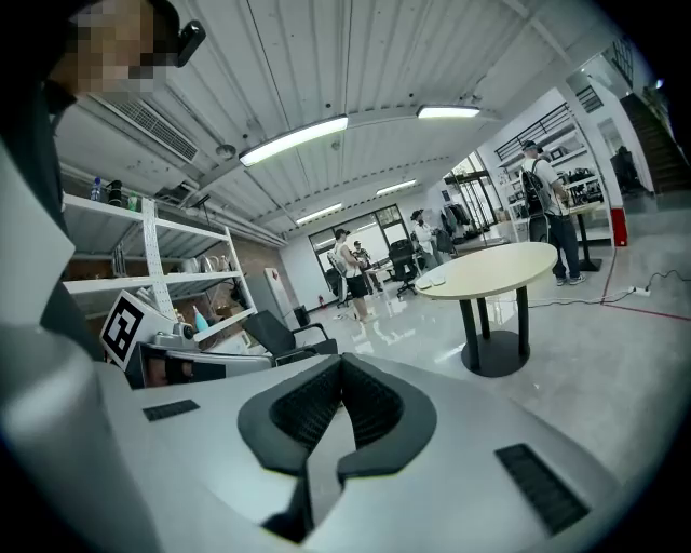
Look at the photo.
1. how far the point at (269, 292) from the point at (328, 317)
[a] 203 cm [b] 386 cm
a
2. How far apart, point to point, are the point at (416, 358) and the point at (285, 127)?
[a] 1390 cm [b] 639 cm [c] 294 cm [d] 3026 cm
c
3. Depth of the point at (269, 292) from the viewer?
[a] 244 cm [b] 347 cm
a
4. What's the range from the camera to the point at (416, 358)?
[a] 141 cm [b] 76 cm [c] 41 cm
a
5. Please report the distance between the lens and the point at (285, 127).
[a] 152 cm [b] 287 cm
a
